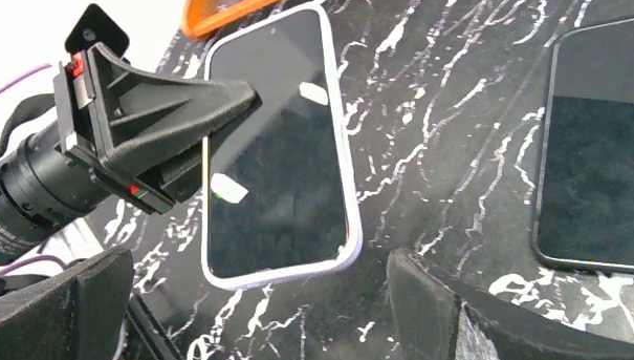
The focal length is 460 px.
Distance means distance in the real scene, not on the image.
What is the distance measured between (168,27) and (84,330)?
645 millimetres

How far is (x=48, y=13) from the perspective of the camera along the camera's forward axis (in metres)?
0.565

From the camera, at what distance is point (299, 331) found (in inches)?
13.58

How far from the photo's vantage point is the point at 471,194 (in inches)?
12.10

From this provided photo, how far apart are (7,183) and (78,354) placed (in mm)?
194

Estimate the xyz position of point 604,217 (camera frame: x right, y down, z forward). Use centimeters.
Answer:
(15.1, 2.0, 24.9)

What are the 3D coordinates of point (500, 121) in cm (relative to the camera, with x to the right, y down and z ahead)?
(12.2, -3.9, 31.5)

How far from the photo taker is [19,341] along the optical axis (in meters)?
0.079

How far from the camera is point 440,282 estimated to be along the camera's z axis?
107 millimetres

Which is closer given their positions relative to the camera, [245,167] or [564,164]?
[245,167]

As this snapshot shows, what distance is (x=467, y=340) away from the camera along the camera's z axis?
0.088 metres

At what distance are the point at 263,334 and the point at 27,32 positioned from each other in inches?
19.29

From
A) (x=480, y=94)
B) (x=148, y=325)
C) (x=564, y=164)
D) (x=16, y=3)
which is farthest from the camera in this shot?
(x=16, y=3)

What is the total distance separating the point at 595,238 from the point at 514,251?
44 millimetres

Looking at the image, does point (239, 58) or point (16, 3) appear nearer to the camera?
point (239, 58)

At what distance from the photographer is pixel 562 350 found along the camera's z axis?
2.50 inches

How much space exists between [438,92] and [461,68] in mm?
23

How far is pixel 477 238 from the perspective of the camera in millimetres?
294

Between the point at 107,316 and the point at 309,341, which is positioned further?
the point at 309,341

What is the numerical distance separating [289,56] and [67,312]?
17.2cm

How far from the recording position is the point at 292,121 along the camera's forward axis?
0.217 meters

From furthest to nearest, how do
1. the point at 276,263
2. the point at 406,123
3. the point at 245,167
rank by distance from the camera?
the point at 406,123 > the point at 245,167 > the point at 276,263

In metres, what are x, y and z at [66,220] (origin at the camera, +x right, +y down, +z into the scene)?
(-0.155, 0.025, 0.269)
